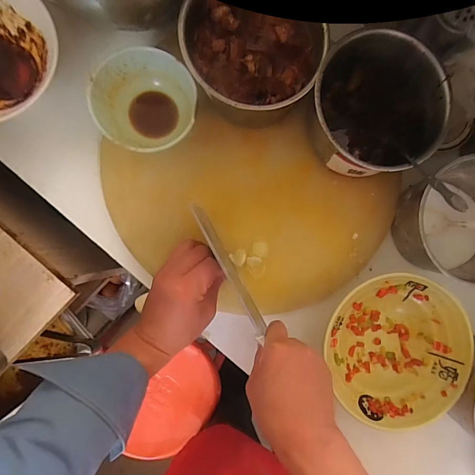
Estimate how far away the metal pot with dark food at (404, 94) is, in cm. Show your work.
Endpoints: (371, 28), (371, 176)
Real span ≈ 18.4 cm
Apparent span = 176 - 28 = 148 px
Focal length ≈ 340 px
Depth = focal length · real span / apparent span = 340 · 18.4 / 148 = 42.3 cm
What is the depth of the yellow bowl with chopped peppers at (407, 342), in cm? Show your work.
Endpoints: (398, 273), (398, 429)
Real span ≈ 20.9 cm
Apparent span = 429 - 273 = 156 px
Depth = focal length · real span / apparent span = 340 · 20.9 / 156 = 45.6 cm
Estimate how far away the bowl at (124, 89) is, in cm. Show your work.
Endpoints: (86, 99), (197, 99)
Real span ≈ 13.4 cm
Apparent span = 197 - 86 = 111 px
Depth = focal length · real span / apparent span = 340 · 13.4 / 111 = 41.0 cm
